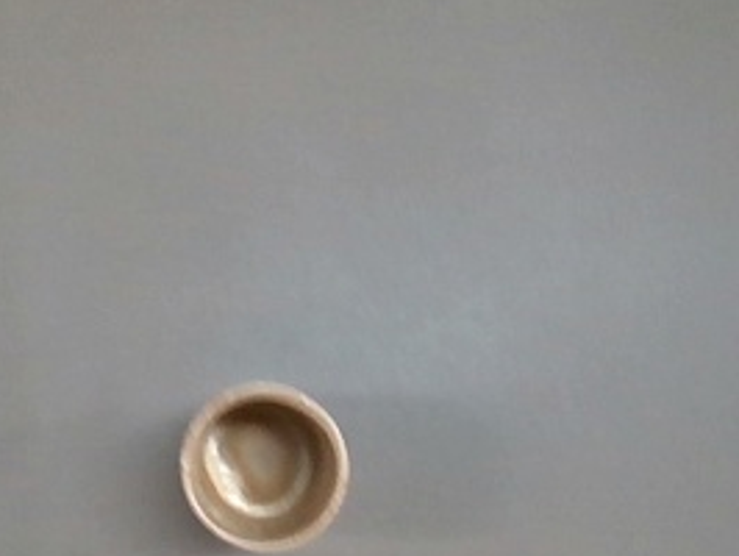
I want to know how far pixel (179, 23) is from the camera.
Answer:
Approx. 66.2 cm.
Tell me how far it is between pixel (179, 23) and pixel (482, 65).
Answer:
Approx. 18.4 cm.
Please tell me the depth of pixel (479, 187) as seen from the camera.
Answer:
Approx. 67.2 cm.
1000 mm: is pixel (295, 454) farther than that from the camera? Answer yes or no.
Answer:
No.
